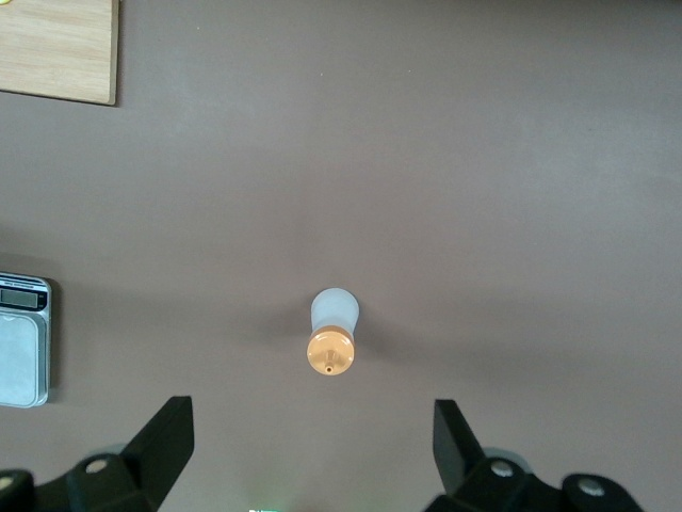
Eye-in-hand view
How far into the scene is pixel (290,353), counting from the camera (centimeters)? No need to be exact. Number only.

63

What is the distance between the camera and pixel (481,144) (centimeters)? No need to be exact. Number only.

57

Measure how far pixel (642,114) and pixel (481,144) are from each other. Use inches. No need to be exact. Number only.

9

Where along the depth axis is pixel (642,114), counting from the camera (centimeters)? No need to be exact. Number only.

56

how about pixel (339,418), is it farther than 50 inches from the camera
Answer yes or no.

no

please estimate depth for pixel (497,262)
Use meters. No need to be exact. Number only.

0.60

